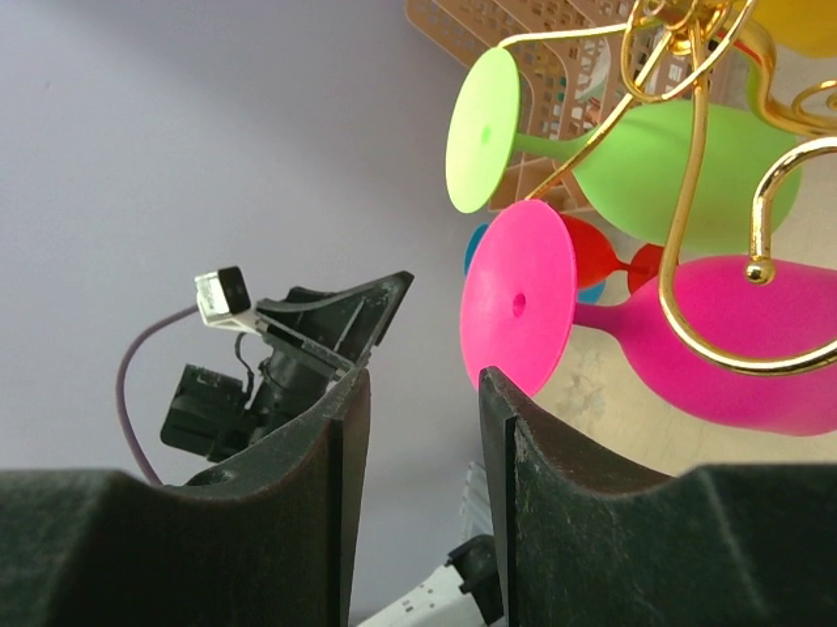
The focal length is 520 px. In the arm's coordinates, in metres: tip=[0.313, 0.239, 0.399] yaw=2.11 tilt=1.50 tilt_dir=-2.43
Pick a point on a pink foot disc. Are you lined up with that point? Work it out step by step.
Pink foot disc: pixel (518, 306)
Going straight down, the gripper lands at: (545, 392)
Gap right in the picture: about -0.013 m
Gap up in the picture: about 0.039 m
Picture right, in the arm's axes = (cos(yaw), sin(yaw)) = (cos(2.11), sin(2.11)) = (-0.513, 0.858)
Picture up, in the arm's axes = (-sin(yaw), cos(yaw)) = (-0.858, -0.513)
Move = gap right * picture right + gap up * picture up = -0.013 * (-0.513, 0.858) + 0.039 * (-0.858, -0.513) = (-0.027, -0.031) m
Goal = tip + move = (0.313, 0.239) + (-0.027, -0.031) = (0.286, 0.208) m
Length of the move = sqrt((-0.027)^2 + (-0.031)^2) = 0.041 m
Lined up (within 0.02 m)? 0.041 >= 0.02, so no
